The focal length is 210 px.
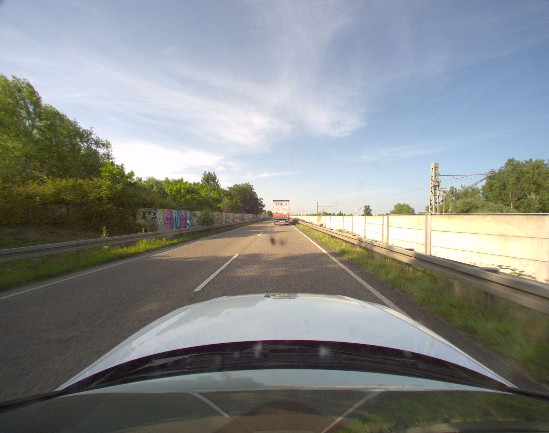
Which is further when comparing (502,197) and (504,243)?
(502,197)

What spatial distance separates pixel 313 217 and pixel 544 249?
5526 cm

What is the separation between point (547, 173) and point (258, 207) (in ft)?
232

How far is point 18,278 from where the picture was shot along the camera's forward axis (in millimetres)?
4722

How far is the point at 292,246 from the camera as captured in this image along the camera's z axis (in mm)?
10380

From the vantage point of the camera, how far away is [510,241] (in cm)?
1000

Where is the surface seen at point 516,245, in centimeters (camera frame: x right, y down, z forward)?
(1139, 144, 980)

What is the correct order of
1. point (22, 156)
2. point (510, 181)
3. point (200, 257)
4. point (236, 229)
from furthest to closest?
1. point (510, 181)
2. point (236, 229)
3. point (22, 156)
4. point (200, 257)

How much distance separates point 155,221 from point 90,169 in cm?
859

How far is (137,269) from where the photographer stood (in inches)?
240

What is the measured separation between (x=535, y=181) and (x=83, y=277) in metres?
74.0

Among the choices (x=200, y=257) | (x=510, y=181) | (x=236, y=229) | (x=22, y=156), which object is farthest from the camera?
(x=510, y=181)

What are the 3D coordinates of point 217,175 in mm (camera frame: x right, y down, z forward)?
(-19552, -12486, 65573)

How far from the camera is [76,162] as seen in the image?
48.2 feet

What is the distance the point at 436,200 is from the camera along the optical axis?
1558cm

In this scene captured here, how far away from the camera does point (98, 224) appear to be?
12151 millimetres

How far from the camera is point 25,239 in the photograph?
8.20 metres

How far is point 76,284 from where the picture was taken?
4.77 m

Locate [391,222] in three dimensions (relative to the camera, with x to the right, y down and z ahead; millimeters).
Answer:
(9967, 592, 18131)

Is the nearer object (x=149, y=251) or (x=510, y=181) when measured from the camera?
(x=149, y=251)

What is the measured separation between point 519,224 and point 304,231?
1333 centimetres

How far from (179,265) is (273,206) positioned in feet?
84.0

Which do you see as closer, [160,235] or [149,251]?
[149,251]
